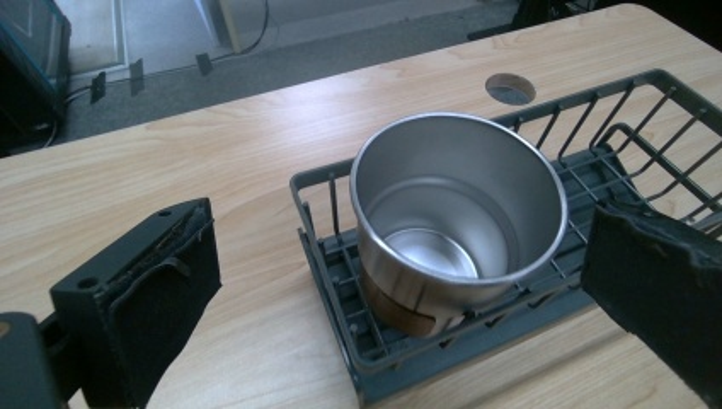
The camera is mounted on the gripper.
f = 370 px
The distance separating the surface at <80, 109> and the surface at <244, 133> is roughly 1331 mm.
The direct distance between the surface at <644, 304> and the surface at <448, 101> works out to 308 mm.
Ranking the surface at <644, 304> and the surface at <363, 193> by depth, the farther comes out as the surface at <363, 193>.
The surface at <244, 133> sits 330 mm from the camera.
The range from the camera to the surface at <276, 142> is 324 mm.
